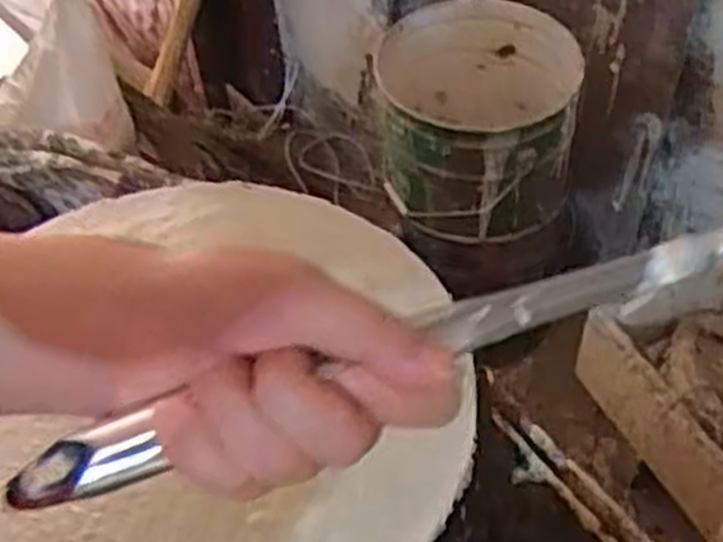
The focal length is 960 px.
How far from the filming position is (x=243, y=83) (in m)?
2.105

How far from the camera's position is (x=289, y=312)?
0.982 feet

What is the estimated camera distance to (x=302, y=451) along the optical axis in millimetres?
296

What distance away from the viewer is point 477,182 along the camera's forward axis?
1.346 meters

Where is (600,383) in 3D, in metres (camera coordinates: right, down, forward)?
(0.361, 0.171, 1.423)

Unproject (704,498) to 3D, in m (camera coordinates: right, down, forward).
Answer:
(0.483, 0.322, 1.308)

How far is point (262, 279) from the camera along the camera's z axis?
306 mm

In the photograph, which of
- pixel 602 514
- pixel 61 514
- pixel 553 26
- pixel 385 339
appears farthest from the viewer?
pixel 553 26

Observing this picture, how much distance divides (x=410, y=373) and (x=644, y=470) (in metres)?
1.229

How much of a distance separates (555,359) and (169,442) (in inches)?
57.92

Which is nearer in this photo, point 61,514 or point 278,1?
point 61,514

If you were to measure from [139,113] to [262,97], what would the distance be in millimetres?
522

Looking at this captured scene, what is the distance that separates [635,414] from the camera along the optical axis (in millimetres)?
1365

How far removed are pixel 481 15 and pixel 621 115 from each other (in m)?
0.305

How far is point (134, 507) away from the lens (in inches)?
22.74

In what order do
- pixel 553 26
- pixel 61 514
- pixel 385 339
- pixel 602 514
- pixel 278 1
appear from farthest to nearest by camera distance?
pixel 278 1, pixel 553 26, pixel 602 514, pixel 61 514, pixel 385 339

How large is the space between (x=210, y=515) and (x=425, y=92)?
3.940 ft

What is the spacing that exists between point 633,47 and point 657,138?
0.614 ft

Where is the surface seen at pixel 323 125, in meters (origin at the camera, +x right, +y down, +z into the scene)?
(-0.071, -0.298, 2.002)

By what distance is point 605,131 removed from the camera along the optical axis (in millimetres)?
1618

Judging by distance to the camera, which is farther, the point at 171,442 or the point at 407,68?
the point at 407,68

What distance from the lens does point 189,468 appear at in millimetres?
299

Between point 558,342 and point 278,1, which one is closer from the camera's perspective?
point 558,342
